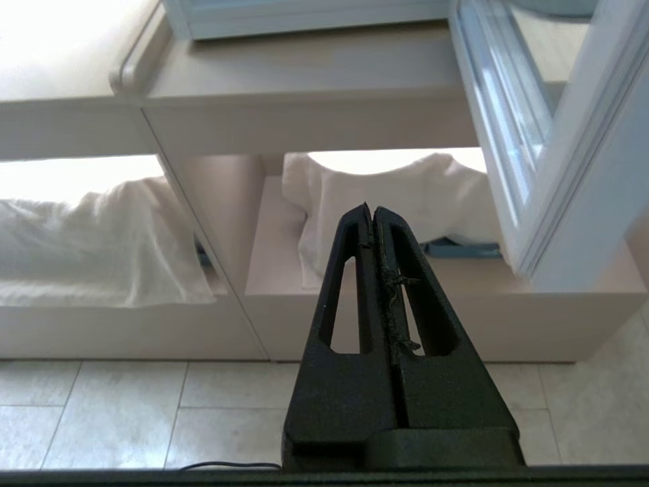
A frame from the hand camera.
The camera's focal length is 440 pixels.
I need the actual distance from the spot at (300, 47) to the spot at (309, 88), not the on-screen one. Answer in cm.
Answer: 8.4
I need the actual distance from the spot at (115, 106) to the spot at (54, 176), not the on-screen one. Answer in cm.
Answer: 47.8
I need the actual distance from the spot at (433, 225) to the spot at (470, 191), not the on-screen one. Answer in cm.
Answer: 10.5
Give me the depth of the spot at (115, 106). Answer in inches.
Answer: 21.4
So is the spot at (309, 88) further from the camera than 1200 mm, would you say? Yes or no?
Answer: No
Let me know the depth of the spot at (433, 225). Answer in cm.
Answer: 84.3
